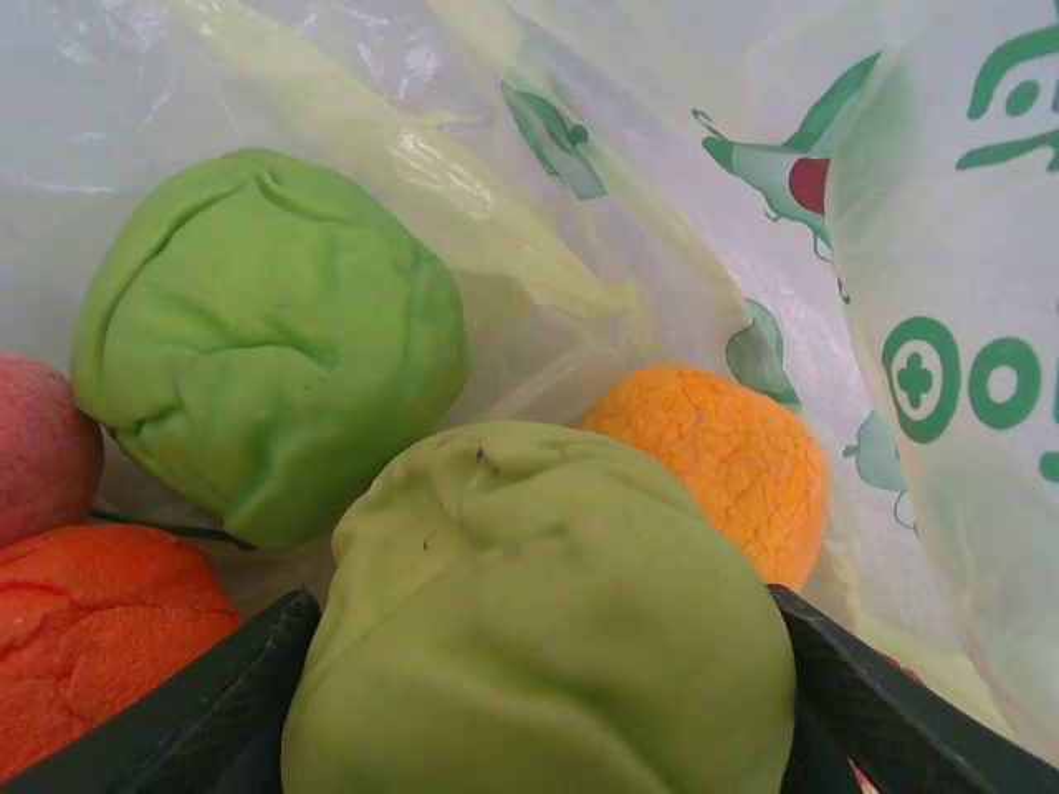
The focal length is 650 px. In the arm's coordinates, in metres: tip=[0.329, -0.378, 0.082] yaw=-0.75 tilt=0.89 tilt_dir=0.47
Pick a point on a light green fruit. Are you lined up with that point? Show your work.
Light green fruit: pixel (546, 629)
Where the gripper would land if lowered straight down: (536, 623)
Gap right in the picture ≈ -0.010 m
Gap up in the picture ≈ -0.001 m
Picture right, in the arm's axes = (cos(yaw), sin(yaw)) = (cos(-0.75), sin(-0.75)) = (0.732, -0.682)
Picture up, in the arm's axes = (-sin(yaw), cos(yaw)) = (0.682, 0.732)
Move = gap right × picture right + gap up × picture up = -0.010 × (0.732, -0.682) + (-0.001) × (0.682, 0.732) = (-0.008, 0.006) m
Target = tip + move = (0.329, -0.378) + (-0.008, 0.006) = (0.321, -0.372) m
Distance to move = √((-0.008)² + 0.006²) = 0.010 m
Lined up (within 0.02 m)? 0.010 < 0.02, so yes
